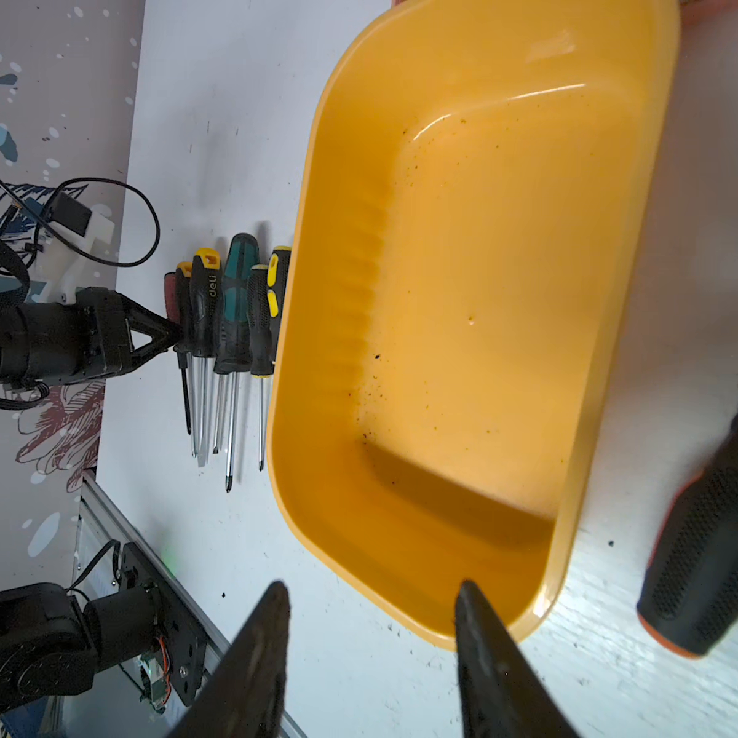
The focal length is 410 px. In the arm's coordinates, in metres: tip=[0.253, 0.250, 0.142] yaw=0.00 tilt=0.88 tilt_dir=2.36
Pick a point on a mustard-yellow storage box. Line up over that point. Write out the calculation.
Mustard-yellow storage box: pixel (476, 320)
Where the gripper would land: (550, 509)
Offset right in the image ≈ -0.033 m
Offset up in the image ≈ 0.087 m
Image right, in the arm's axes = (cos(yaw), sin(yaw)) = (cos(0.00), sin(0.00)) = (1.000, 0.000)
Image up, in the arm's axes = (-sin(yaw), cos(yaw)) = (0.000, 1.000)
Move = offset right × image right + offset up × image up = -0.033 × (1.000, 0.000) + 0.087 × (0.000, 1.000) = (-0.033, 0.087) m
New position = tip + move = (0.253, 0.250) + (-0.033, 0.087) = (0.220, 0.337) m
Length of the move = √((-0.033)² + 0.087²) = 0.093 m
Lined up to begin with (within 0.02 m)? 0.093 ≥ 0.02, so no
